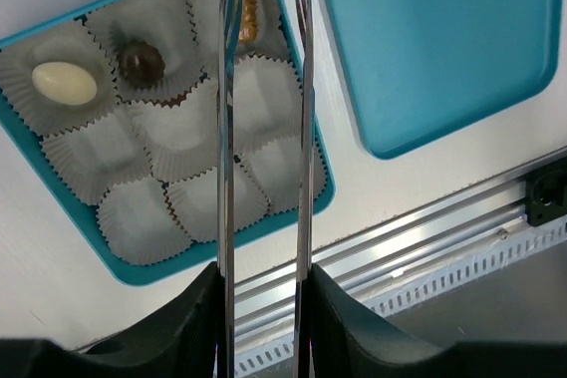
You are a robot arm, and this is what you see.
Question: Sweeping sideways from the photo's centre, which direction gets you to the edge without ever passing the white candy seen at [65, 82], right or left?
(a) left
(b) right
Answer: (b)

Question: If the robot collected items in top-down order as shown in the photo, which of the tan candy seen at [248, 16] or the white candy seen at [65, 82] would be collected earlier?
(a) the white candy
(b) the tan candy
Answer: (b)

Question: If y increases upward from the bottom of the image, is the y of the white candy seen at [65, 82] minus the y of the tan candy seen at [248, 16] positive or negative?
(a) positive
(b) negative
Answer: (b)

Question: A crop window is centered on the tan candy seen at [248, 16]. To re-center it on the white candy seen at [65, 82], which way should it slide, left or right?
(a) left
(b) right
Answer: (a)

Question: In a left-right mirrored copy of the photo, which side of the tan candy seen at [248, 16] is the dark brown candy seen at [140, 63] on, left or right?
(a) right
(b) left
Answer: (a)

